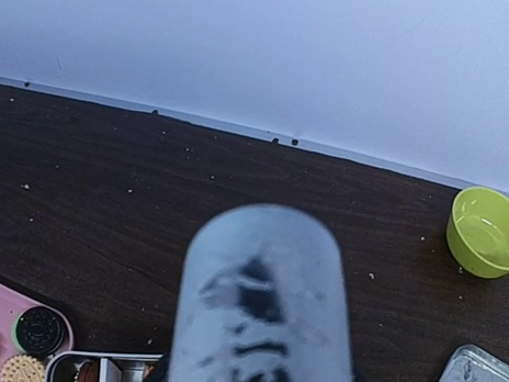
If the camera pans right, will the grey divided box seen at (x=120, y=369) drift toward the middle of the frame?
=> no
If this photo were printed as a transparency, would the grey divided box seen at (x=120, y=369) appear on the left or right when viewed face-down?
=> right
